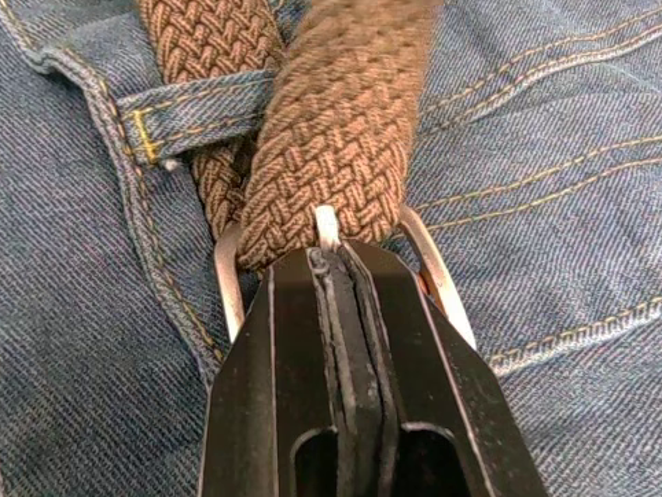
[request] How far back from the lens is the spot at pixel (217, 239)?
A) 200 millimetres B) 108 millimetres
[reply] B
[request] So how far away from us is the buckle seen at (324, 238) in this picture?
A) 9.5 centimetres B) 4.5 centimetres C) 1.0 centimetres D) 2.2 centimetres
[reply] A
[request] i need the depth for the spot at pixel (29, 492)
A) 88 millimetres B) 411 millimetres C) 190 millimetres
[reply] A
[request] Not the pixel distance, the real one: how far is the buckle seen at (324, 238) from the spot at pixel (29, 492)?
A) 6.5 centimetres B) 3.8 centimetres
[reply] A
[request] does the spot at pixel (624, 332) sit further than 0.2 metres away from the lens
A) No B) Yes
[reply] A
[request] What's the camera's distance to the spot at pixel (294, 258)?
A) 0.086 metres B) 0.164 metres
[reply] A
